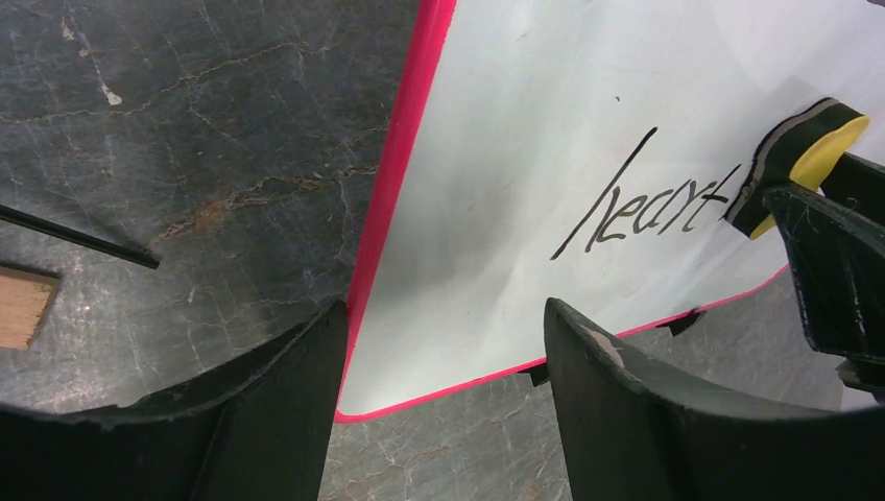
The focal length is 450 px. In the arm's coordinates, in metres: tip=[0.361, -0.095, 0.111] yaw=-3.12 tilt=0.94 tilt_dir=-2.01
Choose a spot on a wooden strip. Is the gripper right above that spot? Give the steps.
Wooden strip: at (26, 287)
Going straight down, the gripper lands at: (420, 300)
Offset right in the picture ≈ -0.121 m
Offset up in the picture ≈ 0.006 m
Picture right, in the arm's axes = (cos(yaw), sin(yaw)) = (cos(-3.12), sin(-3.12)) = (-1.000, -0.022)
Picture up, in the arm's axes = (-sin(yaw), cos(yaw)) = (0.022, -1.000)
Move = offset right × picture right + offset up × picture up = -0.121 × (-1.000, -0.022) + 0.006 × (0.022, -1.000) = (0.121, -0.003) m
New position = tip + move = (0.361, -0.095) + (0.121, -0.003) = (0.482, -0.098) m
Length of the move = √(0.121² + (-0.003)²) = 0.121 m
Lined up (within 0.02 m)? 0.121 ≥ 0.02, so no
